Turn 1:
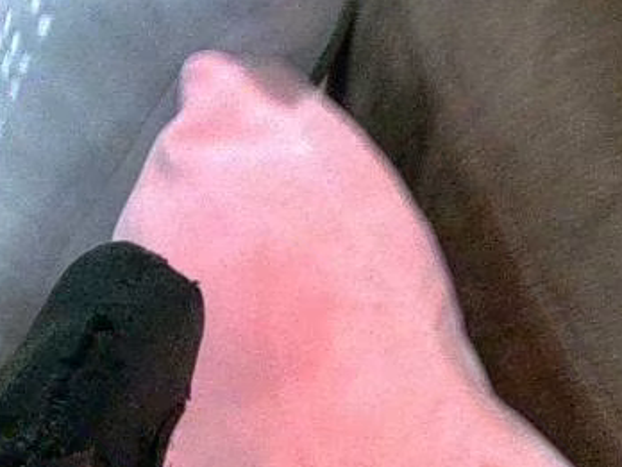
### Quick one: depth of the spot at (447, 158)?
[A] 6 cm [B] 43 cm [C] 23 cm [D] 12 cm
C

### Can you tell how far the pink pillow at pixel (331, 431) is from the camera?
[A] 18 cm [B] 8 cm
A

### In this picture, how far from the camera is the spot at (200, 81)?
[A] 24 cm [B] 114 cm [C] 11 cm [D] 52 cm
A

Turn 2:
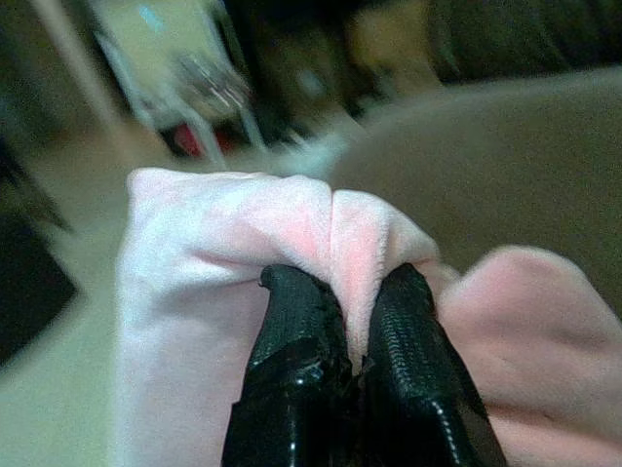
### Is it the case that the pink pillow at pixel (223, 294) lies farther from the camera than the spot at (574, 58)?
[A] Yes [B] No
B

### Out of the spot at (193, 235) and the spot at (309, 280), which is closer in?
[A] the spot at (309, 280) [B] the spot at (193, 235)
A

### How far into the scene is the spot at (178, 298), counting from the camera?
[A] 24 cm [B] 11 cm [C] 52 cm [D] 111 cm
B

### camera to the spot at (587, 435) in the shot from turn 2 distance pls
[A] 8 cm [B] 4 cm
A

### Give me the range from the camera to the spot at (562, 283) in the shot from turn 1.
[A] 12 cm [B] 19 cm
B

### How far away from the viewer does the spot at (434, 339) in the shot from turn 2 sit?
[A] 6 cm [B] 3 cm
A

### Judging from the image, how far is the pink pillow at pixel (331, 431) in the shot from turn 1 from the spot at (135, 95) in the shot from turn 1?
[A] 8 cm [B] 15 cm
B

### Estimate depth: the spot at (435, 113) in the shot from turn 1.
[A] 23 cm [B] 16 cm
A

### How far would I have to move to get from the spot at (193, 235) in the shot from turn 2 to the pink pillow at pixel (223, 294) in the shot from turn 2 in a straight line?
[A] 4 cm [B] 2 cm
B

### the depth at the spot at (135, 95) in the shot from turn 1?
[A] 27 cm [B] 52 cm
A

